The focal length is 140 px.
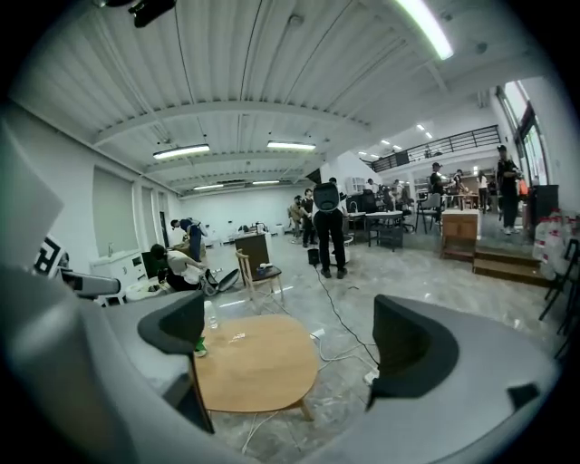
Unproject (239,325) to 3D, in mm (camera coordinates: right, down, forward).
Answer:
(-265, 528, 618)

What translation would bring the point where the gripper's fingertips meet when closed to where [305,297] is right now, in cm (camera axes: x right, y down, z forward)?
(20.9, 79.2, 142.5)

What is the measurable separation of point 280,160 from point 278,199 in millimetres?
1412

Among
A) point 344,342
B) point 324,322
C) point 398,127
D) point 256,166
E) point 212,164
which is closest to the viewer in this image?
point 344,342

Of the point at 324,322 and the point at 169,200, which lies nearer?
the point at 324,322

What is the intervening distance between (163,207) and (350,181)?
21.983 ft

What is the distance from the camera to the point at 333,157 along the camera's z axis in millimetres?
3960

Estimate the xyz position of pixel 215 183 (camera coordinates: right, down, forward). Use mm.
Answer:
(-2622, -1567, 4393)

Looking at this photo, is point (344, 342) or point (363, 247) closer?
point (344, 342)

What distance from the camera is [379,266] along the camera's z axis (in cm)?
191.0

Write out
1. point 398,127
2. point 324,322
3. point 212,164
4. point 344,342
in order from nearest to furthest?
point 344,342 → point 324,322 → point 398,127 → point 212,164

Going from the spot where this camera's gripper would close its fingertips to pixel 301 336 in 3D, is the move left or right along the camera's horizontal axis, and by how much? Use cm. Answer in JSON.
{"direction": "right", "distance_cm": 6.2}

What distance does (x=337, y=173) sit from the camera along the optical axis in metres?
4.105

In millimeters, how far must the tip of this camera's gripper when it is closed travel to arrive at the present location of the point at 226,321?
810

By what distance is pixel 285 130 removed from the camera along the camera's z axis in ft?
8.727

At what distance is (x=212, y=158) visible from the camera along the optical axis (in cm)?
311.7

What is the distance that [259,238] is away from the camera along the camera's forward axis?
2.021 m

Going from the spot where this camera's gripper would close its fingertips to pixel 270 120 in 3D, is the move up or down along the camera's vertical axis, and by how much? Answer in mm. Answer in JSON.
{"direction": "up", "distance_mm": 2150}

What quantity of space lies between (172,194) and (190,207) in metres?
0.996

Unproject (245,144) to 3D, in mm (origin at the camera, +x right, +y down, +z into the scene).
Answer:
(-1088, -2060, 3000)

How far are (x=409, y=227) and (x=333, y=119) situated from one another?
295.3cm

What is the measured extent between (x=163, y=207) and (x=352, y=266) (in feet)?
19.385

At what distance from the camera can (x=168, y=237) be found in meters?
3.829

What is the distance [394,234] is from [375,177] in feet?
10.241

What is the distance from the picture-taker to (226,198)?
4.575 metres

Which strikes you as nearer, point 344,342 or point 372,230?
point 344,342

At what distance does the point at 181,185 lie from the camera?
3.918 m
